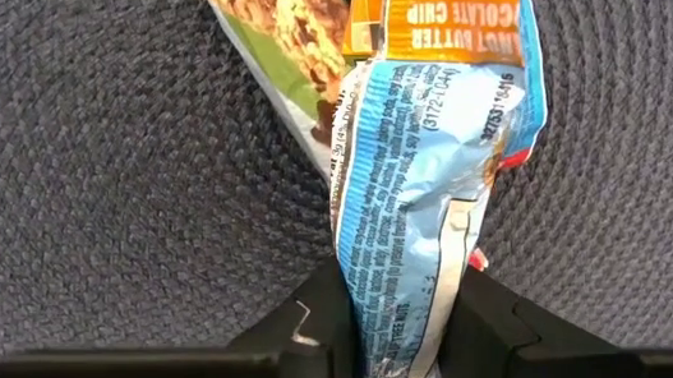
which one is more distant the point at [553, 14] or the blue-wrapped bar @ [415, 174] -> the point at [553, 14]
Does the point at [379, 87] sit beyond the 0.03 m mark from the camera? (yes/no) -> yes
